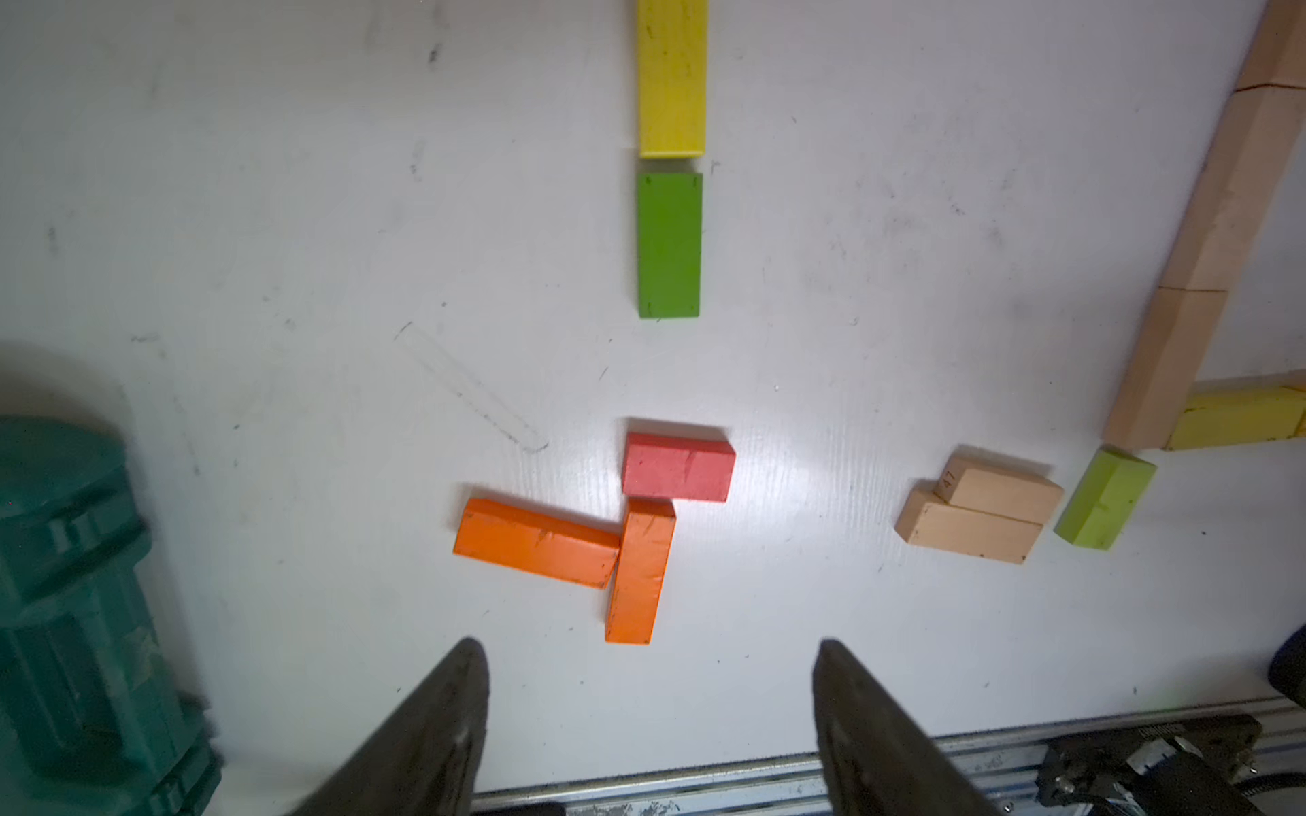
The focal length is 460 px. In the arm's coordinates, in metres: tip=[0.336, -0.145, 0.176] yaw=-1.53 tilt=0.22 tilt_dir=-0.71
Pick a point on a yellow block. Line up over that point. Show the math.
Yellow block: at (673, 77)
Spot straight below the gripper: (606, 411)
Gap right in the image ~ 0.032 m
Gap up in the image ~ 0.142 m
Image right, in the arm's axes = (cos(yaw), sin(yaw)) = (cos(-1.53), sin(-1.53)) = (0.041, -0.999)
Image up, in the arm's axes = (-sin(yaw), cos(yaw)) = (0.999, 0.041)
Move = gap right * image right + gap up * image up = 0.032 * (0.041, -0.999) + 0.142 * (0.999, 0.041) = (0.143, -0.026) m
New position = tip + move = (0.336, -0.145) + (0.143, -0.026) = (0.479, -0.171) m
Distance to move = sqrt(0.143**2 + (-0.026)**2) = 0.145 m
Lined up already (within 0.02 m)? 0.145 >= 0.02, so no
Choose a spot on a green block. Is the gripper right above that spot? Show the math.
Green block: at (668, 244)
Spot straight below the gripper: (606, 411)
Gap right in the image ~ 0.030 m
Gap up in the image ~ 0.080 m
Image right, in the arm's axes = (cos(yaw), sin(yaw)) = (cos(-1.53), sin(-1.53)) = (0.041, -0.999)
Image up, in the arm's axes = (-sin(yaw), cos(yaw)) = (0.999, 0.041)
Move = gap right * image right + gap up * image up = 0.030 * (0.041, -0.999) + 0.080 * (0.999, 0.041) = (0.081, -0.027) m
New position = tip + move = (0.336, -0.145) + (0.081, -0.027) = (0.417, -0.172) m
Distance to move = sqrt(0.081**2 + (-0.027)**2) = 0.085 m
Lined up (within 0.02 m)? 0.085 >= 0.02, so no
